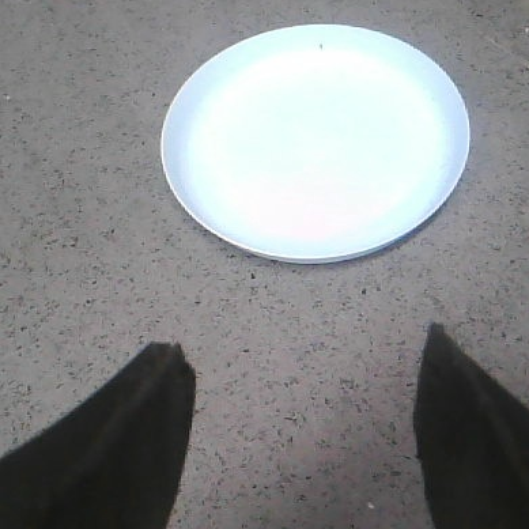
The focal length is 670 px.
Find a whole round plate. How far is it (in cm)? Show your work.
Pixel: (317, 139)
Opposite edges: (162, 143), (468, 143)
Size in pixels = 468 - 162 = 306 px
Actual size ≈ 18.0 cm
Distance = focal length * actual size / size in pixels = 670 * 18.0 / 306 = 39.4 cm
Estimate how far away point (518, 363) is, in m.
0.330
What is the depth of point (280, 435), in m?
0.317
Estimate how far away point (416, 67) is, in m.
0.425
